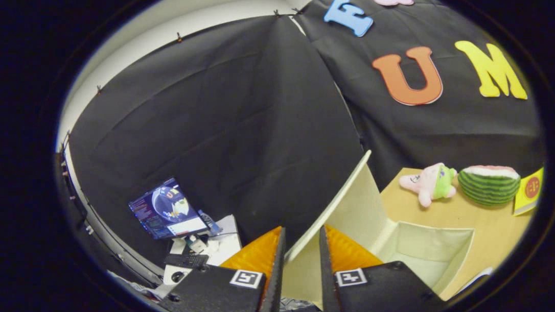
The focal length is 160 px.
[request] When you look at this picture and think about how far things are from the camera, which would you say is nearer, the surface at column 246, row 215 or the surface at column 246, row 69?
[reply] the surface at column 246, row 69
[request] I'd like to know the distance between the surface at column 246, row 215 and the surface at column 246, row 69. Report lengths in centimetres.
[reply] roughly 87.1 cm
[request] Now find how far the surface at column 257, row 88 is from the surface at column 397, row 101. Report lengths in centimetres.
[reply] roughly 65.9 cm
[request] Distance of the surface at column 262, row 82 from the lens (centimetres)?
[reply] roughly 71.5 cm
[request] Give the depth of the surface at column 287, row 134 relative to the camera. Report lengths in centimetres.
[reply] roughly 78.1 cm
